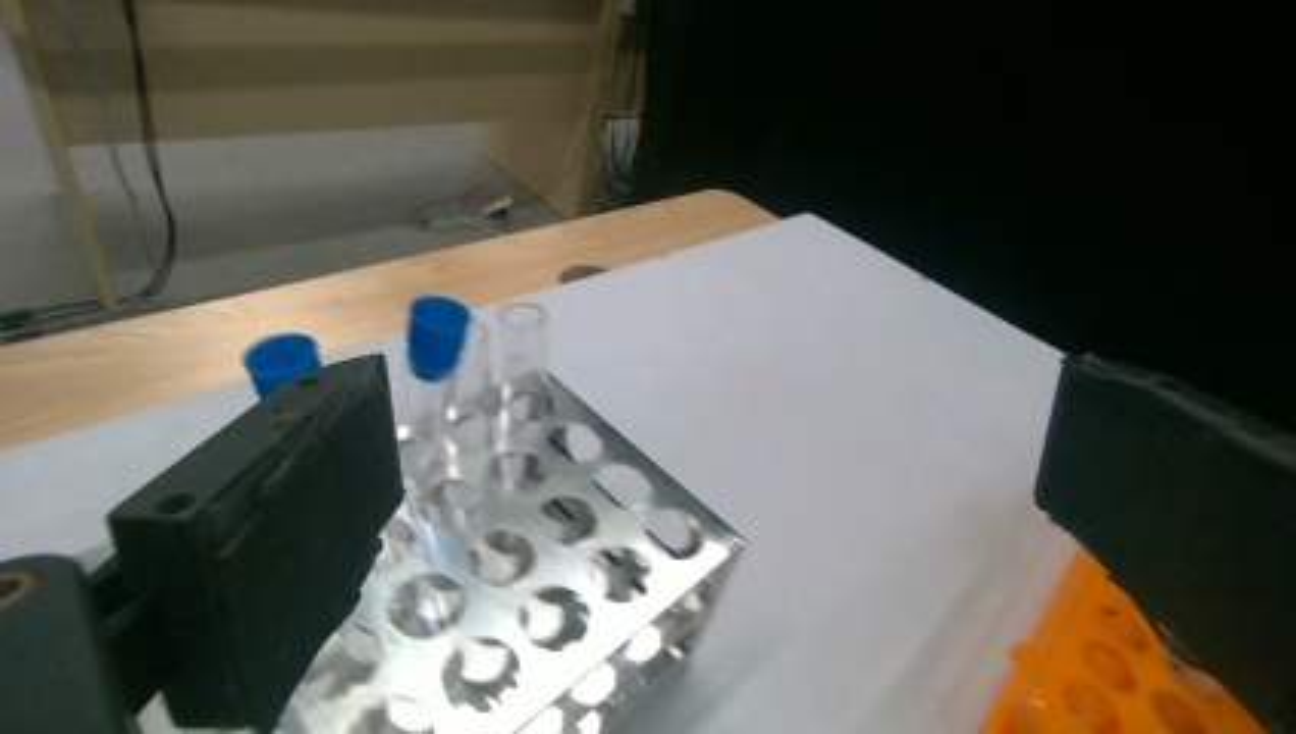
Prompt: Set the gripper width for the blue cap @ (438, 313): how wide is it (cm)? Reply in plain English.
Response: 1.4 centimetres or so.

